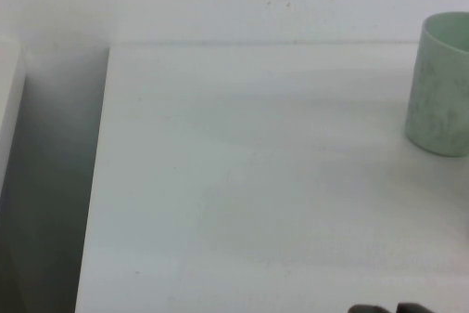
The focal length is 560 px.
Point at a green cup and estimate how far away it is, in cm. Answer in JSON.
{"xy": [441, 84], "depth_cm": 39.6}
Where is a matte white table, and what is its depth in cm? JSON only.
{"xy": [247, 254], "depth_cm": 35.2}
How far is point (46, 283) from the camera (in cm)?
83.5
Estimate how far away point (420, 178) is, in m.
0.409
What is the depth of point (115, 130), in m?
0.461
